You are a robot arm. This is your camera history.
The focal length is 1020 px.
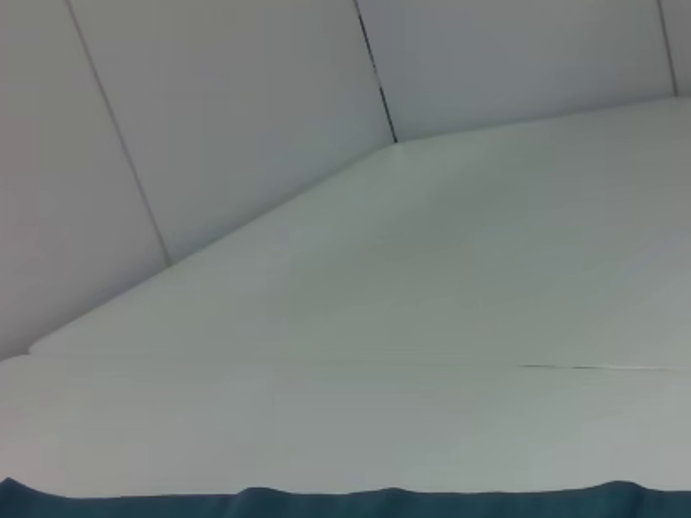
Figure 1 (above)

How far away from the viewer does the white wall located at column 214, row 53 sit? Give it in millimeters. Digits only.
1147
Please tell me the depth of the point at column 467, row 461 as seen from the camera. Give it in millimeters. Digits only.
504
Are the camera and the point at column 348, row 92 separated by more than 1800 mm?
No
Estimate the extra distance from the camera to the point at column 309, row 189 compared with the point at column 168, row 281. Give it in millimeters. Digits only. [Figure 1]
211
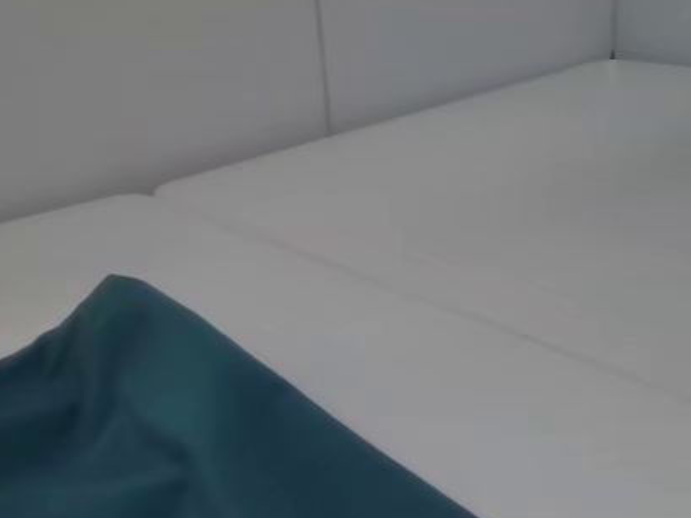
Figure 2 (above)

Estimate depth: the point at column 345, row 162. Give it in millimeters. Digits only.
874
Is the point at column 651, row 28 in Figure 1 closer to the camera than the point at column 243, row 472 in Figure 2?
No
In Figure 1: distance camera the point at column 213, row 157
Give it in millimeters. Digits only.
1146
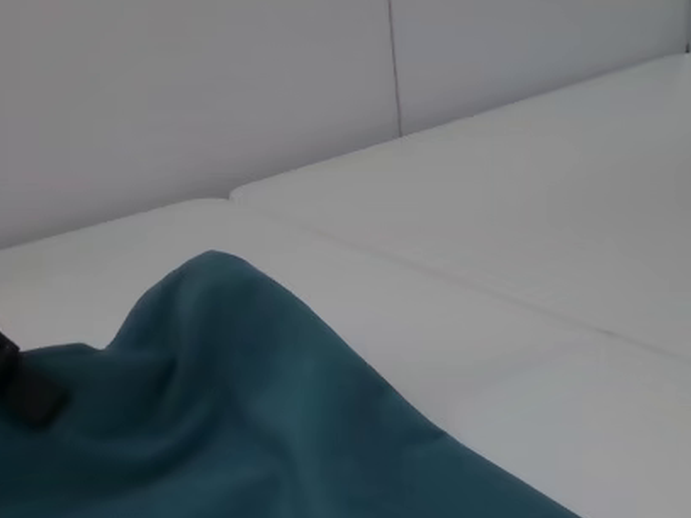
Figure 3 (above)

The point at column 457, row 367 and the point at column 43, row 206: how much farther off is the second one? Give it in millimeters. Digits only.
277
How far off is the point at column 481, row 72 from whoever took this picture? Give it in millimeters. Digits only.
998
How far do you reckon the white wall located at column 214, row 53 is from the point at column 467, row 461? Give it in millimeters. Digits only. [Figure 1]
748
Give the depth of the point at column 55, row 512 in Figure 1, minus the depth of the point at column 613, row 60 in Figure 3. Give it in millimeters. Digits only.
-520
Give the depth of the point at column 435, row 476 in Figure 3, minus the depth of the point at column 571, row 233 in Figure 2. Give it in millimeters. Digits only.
-282
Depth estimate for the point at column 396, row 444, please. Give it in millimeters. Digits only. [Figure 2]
451
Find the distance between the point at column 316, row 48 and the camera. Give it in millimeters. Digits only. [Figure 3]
887
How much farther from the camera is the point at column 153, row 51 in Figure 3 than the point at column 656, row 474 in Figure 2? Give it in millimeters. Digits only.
394
